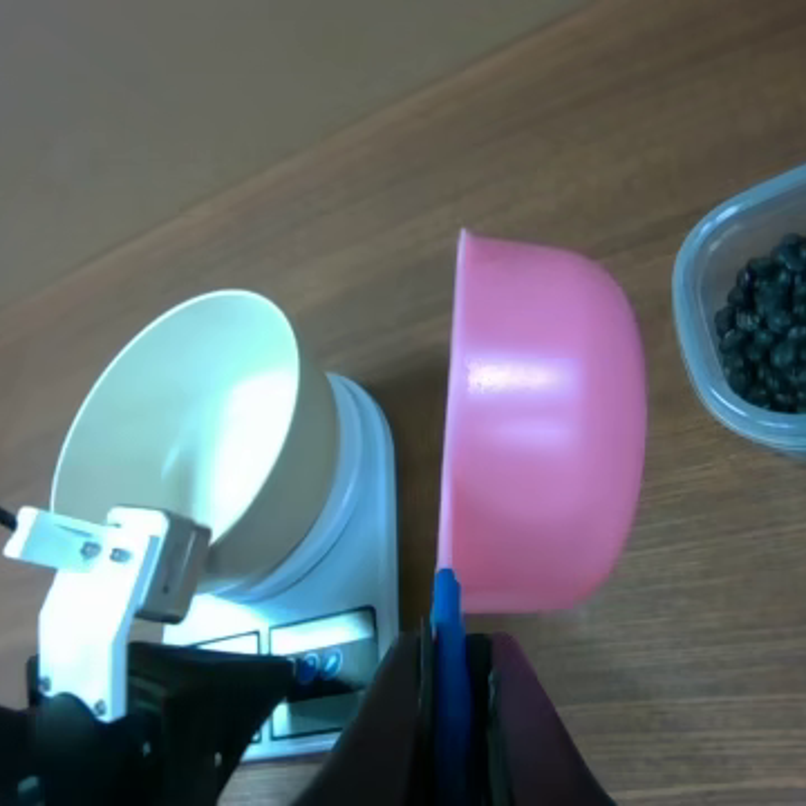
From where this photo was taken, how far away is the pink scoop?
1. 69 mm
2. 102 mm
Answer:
2.
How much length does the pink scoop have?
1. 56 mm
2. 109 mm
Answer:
1.
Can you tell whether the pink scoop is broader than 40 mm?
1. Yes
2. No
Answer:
2.
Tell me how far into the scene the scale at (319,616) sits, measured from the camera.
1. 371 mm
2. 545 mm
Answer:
1.
